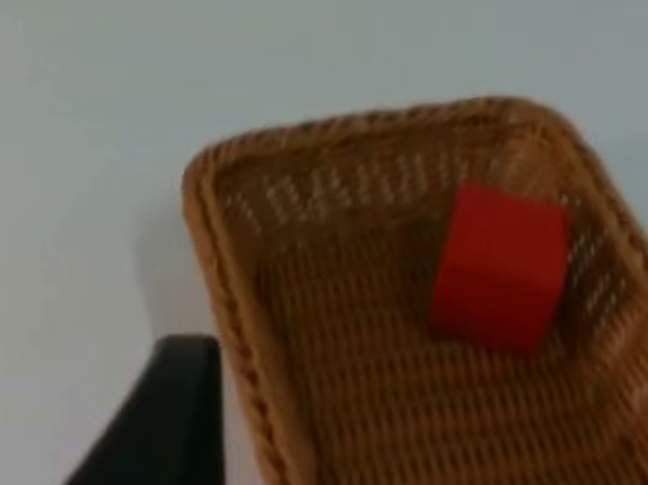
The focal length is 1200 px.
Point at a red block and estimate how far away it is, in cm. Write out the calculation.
Position in the image: (506, 255)
Opposite edges: (485, 342), (520, 198)
Span in the image = √((520 - 485)² + (342 - 198)²) = 148 px
True span ≈ 6.4 cm
Distance = focal length × true span / span in the image = 1200 × 6.4 / 148 = 51.9 cm
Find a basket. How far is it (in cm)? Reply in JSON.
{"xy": [388, 427], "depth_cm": 50.1}
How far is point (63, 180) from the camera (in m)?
0.63
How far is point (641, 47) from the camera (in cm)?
71.3
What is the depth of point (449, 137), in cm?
57.7
